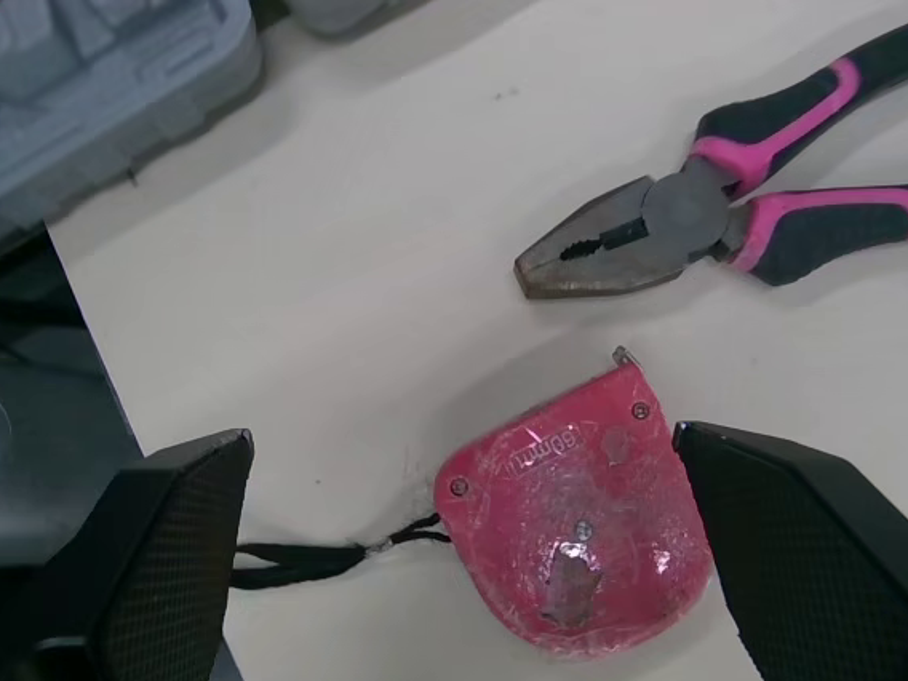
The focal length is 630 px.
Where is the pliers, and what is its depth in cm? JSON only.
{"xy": [633, 238], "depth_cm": 15.9}
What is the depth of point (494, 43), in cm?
19.1
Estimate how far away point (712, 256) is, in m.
0.164
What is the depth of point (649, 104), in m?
0.181
